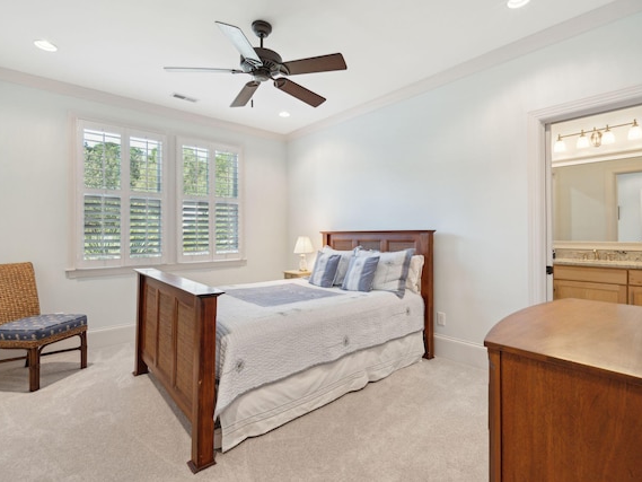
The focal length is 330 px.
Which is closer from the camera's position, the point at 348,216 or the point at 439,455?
the point at 439,455

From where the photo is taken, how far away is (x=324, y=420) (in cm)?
221

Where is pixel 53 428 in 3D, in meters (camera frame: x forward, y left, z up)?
(2.15, 1.70, -1.19)

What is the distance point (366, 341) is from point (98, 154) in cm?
353

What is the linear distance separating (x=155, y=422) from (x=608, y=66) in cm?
402

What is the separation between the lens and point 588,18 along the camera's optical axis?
2.39m

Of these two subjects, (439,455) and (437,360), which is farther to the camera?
(437,360)

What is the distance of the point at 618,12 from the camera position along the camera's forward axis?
2278 millimetres

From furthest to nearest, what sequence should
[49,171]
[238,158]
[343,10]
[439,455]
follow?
[238,158]
[49,171]
[343,10]
[439,455]

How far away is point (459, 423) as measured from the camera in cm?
215

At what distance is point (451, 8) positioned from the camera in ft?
7.69

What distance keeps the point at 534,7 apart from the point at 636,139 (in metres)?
2.44

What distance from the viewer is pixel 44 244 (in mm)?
3493

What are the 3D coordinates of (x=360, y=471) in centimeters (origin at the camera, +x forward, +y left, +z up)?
(173, -21, -120)

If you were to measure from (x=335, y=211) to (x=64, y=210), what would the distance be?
3.09 metres

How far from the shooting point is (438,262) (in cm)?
338

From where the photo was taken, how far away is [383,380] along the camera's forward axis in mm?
2789

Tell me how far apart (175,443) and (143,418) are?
0.42m

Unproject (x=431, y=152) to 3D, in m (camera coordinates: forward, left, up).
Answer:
(3.45, -1.16, 0.92)

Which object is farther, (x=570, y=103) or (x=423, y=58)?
(x=423, y=58)

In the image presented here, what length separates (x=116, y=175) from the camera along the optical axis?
385 cm

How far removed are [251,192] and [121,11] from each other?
9.13 feet

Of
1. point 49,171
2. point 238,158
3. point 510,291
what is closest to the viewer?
point 510,291
